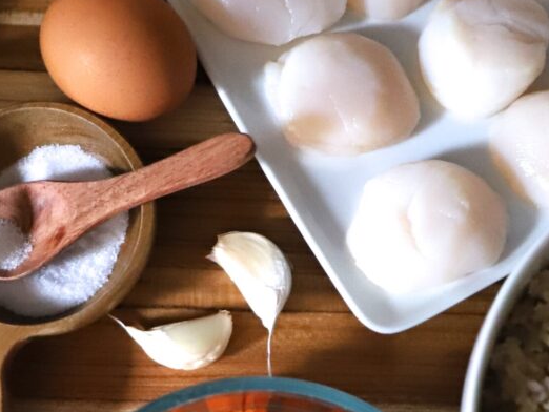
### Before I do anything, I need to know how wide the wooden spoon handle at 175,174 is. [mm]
The estimated width of the wooden spoon handle at 175,174 is 11 mm.

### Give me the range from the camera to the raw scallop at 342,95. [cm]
The raw scallop at 342,95 lies at roughly 44.5 cm from the camera.

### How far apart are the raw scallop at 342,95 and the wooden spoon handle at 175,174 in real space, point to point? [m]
A string stretched from the raw scallop at 342,95 to the wooden spoon handle at 175,174 would measure 0.061 m.

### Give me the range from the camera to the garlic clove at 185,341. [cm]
The depth of the garlic clove at 185,341 is 44.7 cm.

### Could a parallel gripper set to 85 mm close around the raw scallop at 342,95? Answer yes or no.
yes

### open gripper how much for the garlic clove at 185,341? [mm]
A gripper closing on the garlic clove at 185,341 needs an opening of about 16 mm.

